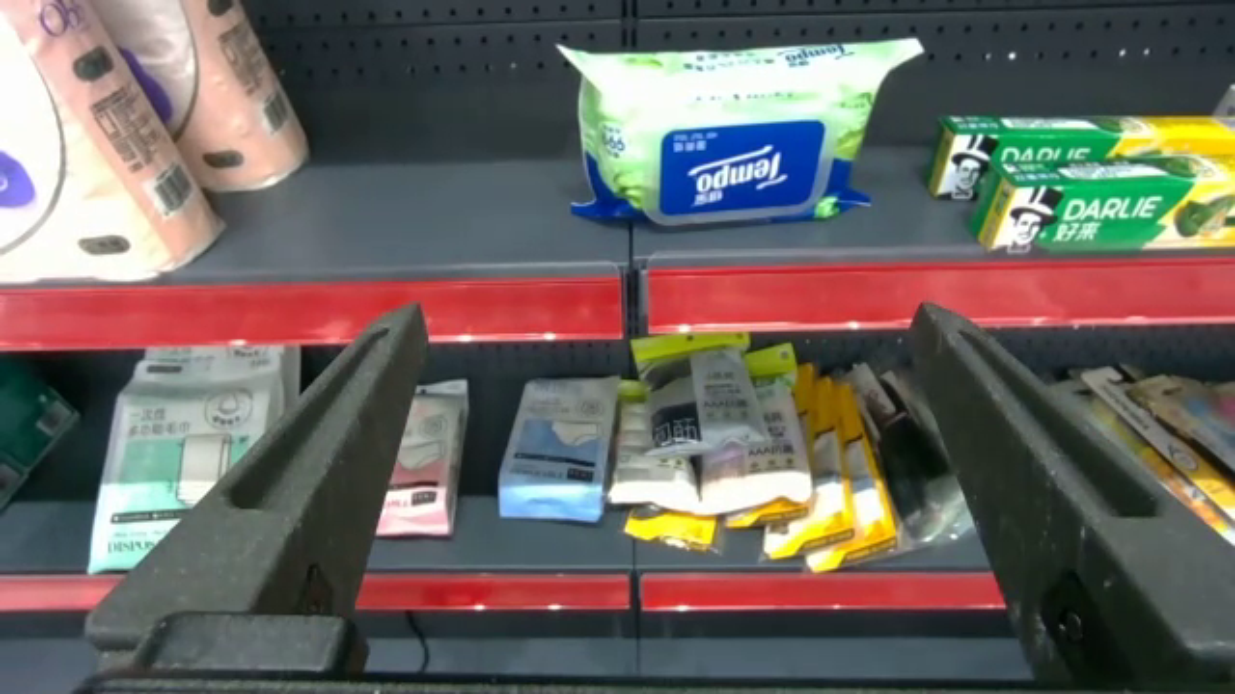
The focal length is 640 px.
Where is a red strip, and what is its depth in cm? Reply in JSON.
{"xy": [112, 317], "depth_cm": 40.5}
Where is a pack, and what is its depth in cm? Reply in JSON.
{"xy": [554, 461], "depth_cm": 73.5}
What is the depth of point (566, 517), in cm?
72.3
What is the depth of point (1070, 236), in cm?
38.0
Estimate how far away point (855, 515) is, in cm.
66.8
